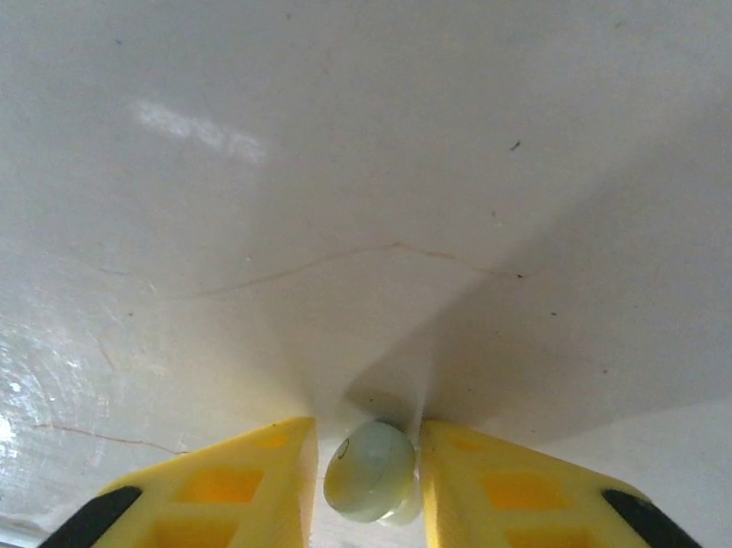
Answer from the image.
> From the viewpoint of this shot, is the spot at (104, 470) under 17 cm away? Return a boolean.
True
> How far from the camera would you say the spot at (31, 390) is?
9.8 cm.
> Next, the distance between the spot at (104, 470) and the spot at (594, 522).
11.4 cm.
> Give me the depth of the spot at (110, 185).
6.5 cm.
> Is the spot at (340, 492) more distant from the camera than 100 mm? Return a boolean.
False
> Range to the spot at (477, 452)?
7.4 cm.
